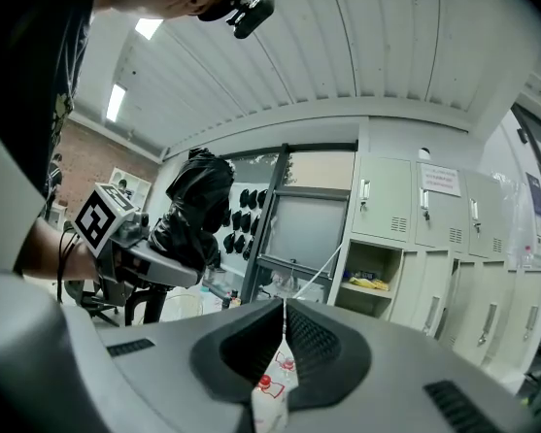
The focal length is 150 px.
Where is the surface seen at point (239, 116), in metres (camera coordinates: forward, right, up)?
(1.985, -0.487, 1.513)

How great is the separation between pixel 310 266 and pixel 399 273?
3.208ft

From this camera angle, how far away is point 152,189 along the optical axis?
11.607 feet

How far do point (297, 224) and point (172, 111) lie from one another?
9.355 feet

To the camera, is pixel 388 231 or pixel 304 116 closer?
pixel 388 231

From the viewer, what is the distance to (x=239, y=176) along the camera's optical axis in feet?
7.509

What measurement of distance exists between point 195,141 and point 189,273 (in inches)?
129.16

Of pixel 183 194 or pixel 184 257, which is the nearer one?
pixel 184 257

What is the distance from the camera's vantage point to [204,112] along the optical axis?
2.013 meters

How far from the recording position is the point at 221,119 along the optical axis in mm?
2141

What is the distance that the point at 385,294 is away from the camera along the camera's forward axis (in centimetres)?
50.2

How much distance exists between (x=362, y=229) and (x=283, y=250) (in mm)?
1082

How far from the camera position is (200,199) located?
204 millimetres

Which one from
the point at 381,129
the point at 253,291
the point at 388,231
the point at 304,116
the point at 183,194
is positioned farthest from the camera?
the point at 253,291

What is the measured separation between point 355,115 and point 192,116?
247.5 cm

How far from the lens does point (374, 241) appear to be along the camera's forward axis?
556 millimetres

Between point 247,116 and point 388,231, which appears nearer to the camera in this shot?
point 388,231

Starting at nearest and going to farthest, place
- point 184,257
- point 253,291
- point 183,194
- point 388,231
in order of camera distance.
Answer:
1. point 184,257
2. point 183,194
3. point 388,231
4. point 253,291

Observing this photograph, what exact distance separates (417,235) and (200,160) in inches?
31.62

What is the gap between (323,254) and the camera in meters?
1.350

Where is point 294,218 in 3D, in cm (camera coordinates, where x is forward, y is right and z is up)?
(161.5, 26.9, -2.6)

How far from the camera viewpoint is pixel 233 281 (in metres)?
1.914

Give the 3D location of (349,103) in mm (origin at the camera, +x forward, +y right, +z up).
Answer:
(1228, 806, 1225)
